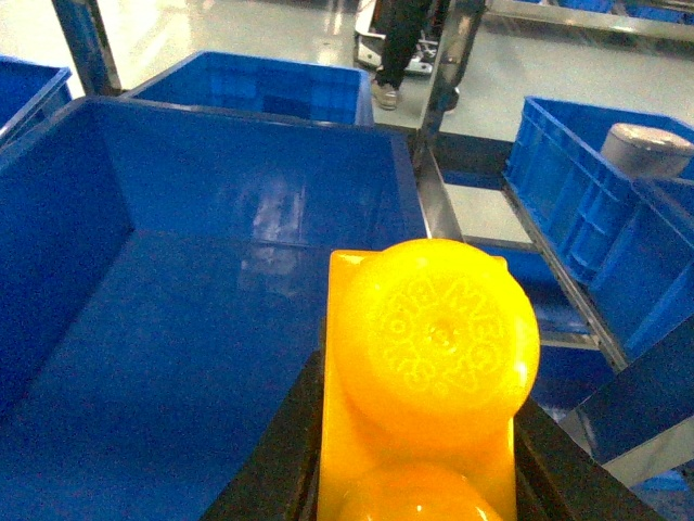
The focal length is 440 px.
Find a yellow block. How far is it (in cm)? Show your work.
Pixel: (439, 345)
Endpoints: (325, 377), (532, 387)
Size in pixels = sqrt((532 - 325)**2 + (387 - 377)**2) = 207 px
Actual size ~ 3.1 cm
Depth = focal length * actual size / size in pixels = 440 * 3.1 / 207 = 6.6 cm
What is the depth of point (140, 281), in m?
0.506
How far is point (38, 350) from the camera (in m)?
0.392
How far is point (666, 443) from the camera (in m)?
0.237
